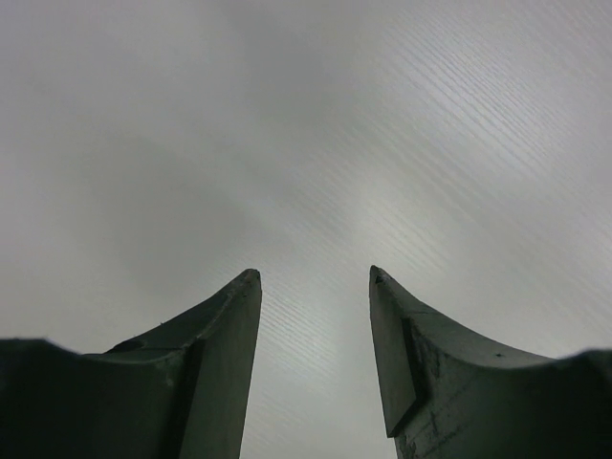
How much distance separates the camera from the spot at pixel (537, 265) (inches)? 9.9 in
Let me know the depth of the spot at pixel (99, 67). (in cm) 21.6 cm
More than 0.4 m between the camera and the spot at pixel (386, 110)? no
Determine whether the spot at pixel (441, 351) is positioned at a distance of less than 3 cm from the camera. no
